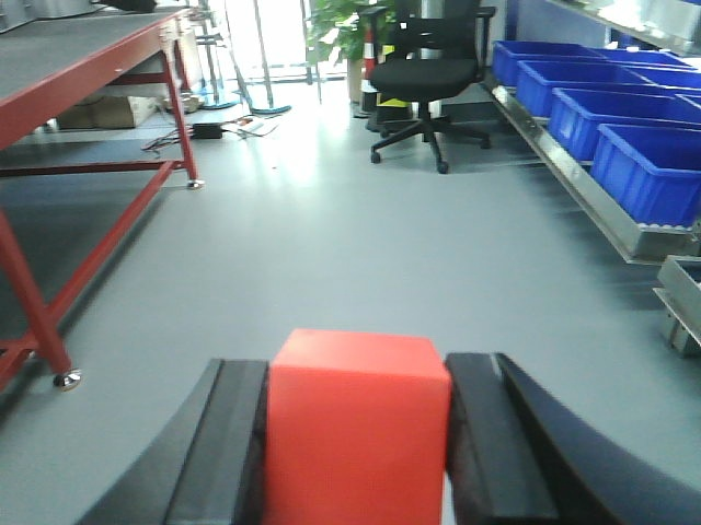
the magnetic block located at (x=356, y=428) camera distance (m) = 0.1
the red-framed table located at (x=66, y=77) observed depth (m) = 1.6
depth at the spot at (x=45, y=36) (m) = 2.2
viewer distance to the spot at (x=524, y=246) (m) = 2.0
